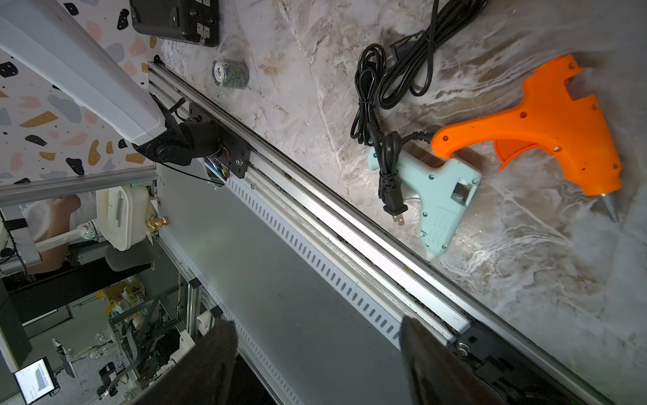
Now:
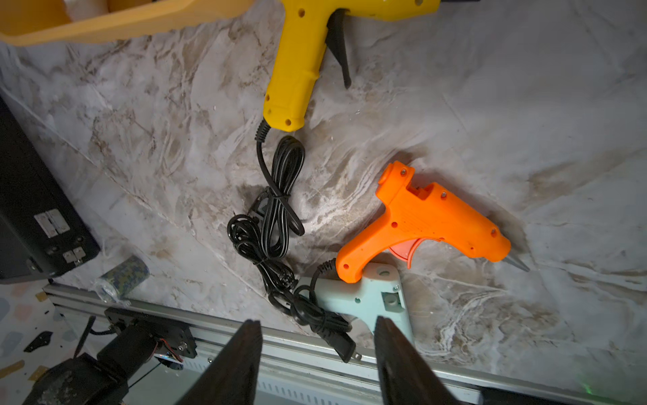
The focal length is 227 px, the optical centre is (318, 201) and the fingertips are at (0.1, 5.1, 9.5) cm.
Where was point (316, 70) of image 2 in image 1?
out of view
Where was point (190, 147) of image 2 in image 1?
out of view
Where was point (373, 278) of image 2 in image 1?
[461, 162]
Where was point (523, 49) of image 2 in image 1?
out of view
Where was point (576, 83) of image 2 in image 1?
out of view
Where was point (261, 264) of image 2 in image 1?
[366, 104]
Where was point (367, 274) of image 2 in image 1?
[457, 157]
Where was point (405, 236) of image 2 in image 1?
[525, 130]
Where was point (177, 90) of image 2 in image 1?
out of view
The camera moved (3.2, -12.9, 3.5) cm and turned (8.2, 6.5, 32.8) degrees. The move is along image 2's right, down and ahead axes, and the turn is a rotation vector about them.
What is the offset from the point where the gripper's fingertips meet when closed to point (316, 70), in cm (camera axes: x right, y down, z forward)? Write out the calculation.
Match in image 1: out of view, so can't triangulate
Depth by eye ≈ 16.0 cm
Right of the camera ≈ -0.1 cm
Down from the camera ≈ -8.6 cm
Offset = (right, down, depth) - fingertips = (-0.1, -8.6, 16.0) - (0.1, 5.1, 9.5) = (-0.2, -13.7, 6.5) cm
Would the fingertips close on that exact spot? no
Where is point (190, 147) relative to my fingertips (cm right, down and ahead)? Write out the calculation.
Match in image 1: out of view, so can't triangulate
Depth by eye ≈ 23.8 cm
Right of the camera ≈ -13.5 cm
Down from the camera ≈ -5.2 cm
Offset = (right, down, depth) - fingertips = (-13.5, -5.2, 23.8) - (0.1, 5.1, 9.5) = (-13.6, -10.3, 14.3) cm
Would the fingertips close on that exact spot? no
